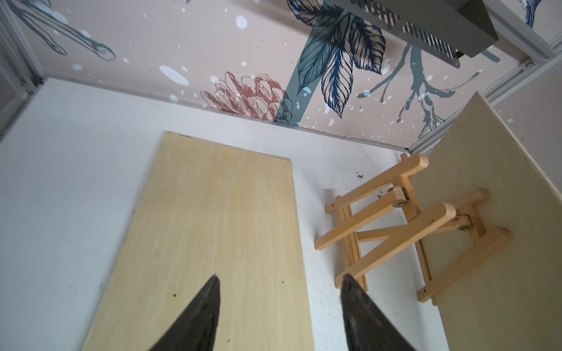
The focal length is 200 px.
the wooden easel at column 414, row 232 L/R: right
sideways move to the flat boards at column 218, row 212 (centimetres; use signs: + is left): 11.7
end effector to the flat boards at column 218, row 212 axial (centimetres): 24.2
the wooden easel at column 414, row 232 distance along gripper axis (centimetres): 13.0
